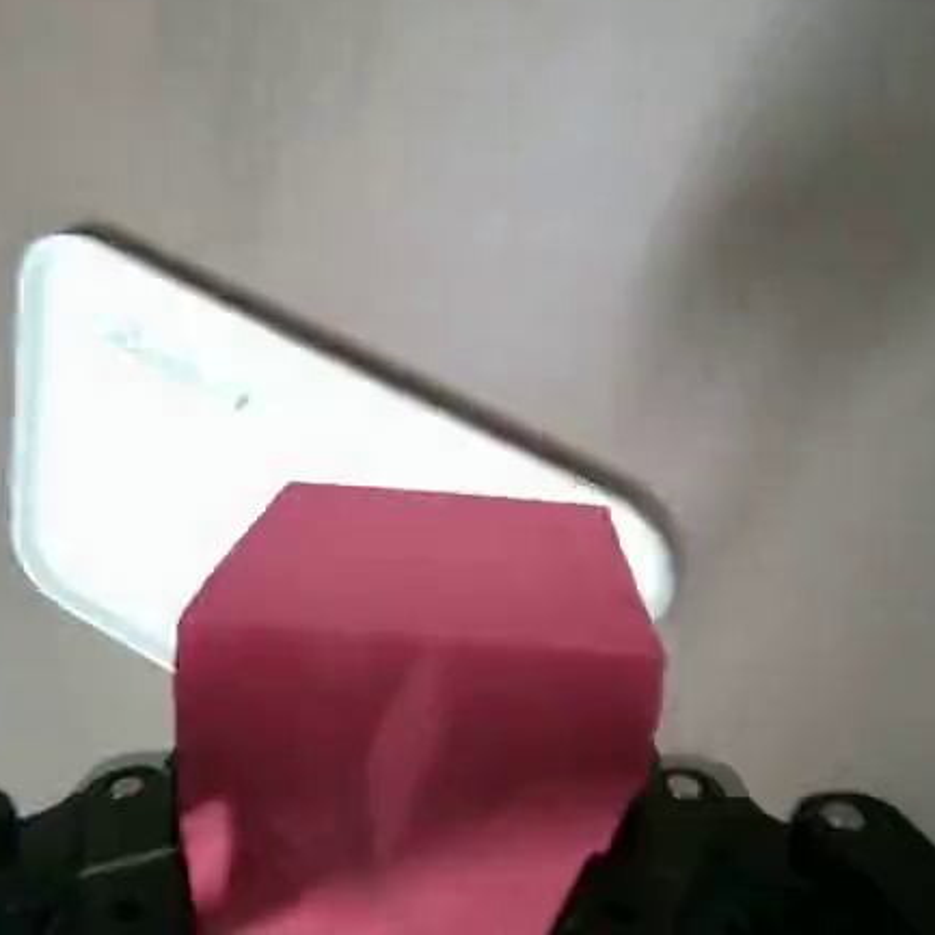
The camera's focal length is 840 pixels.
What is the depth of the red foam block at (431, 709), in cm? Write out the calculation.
Real size ~ 6.0 cm
Edges: (175, 709), (659, 709)
Size in the image = 659 - 175 = 484 px
Depth = focal length * real size / size in the image = 840 * 6.0 / 484 = 10.4 cm
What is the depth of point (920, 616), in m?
0.284
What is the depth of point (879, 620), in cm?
29.0
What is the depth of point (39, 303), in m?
0.359
